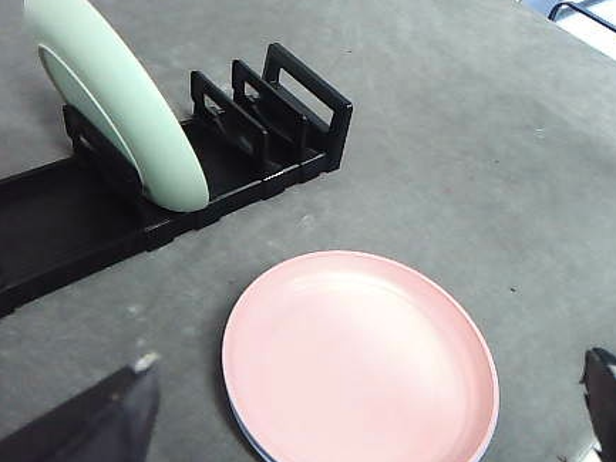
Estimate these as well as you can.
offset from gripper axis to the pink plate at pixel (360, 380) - Left by 11 millimeters, down by 211 millimeters.
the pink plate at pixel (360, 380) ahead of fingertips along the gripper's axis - 303 millimeters.
